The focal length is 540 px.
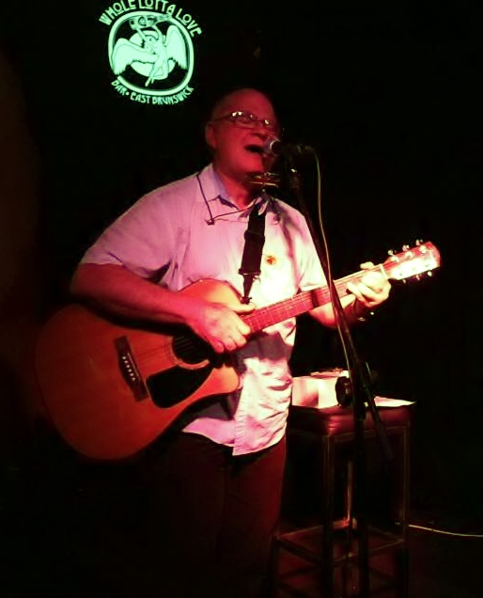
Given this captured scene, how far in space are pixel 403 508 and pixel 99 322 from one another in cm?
161

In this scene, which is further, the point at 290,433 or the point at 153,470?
the point at 290,433

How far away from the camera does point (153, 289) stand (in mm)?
1749

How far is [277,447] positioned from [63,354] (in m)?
0.80

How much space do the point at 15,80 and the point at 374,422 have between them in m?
2.11

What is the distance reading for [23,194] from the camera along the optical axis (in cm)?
245

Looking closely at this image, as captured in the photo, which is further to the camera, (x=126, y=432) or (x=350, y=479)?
(x=350, y=479)

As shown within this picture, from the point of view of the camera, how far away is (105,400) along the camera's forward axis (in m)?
1.81

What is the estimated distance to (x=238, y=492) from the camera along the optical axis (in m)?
1.79

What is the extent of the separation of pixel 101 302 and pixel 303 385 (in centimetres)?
109

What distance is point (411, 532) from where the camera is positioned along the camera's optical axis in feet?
10.4

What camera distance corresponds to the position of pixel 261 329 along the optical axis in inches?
71.9

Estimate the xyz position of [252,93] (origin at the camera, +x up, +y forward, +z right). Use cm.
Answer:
(73, 191, 4)

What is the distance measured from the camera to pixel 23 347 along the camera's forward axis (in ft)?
7.95

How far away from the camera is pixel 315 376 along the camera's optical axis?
8.46 ft

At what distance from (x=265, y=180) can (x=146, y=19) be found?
151 centimetres

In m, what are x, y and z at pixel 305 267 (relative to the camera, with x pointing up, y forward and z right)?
(0.12, 2.04, 0.24)

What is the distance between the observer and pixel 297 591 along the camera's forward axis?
248 centimetres

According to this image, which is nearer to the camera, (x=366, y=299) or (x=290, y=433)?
(x=366, y=299)

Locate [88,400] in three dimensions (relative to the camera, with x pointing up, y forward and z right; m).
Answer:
(-0.34, 1.81, -0.51)

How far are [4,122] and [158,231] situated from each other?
44.2 inches
